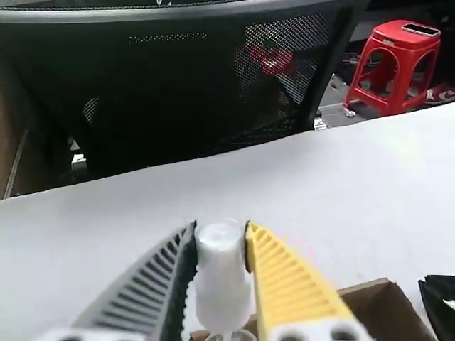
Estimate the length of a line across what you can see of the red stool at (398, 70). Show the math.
True size: about 29.6 cm
Opposite edges: (359, 59), (430, 79)
Apparent size = sqrt((430 - 359)^2 + (79 - 59)^2) = 74 px
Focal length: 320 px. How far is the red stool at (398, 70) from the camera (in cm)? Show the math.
Depth = focal length * true size / apparent size = 320 * 29.6 / 74 = 128.0 cm
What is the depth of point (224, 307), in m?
0.134
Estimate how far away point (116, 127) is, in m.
0.481
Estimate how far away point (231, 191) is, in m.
0.372
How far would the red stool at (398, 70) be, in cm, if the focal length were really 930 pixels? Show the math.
Depth = focal length * true size / apparent size = 930 * 29.6 / 74 = 372.0 cm
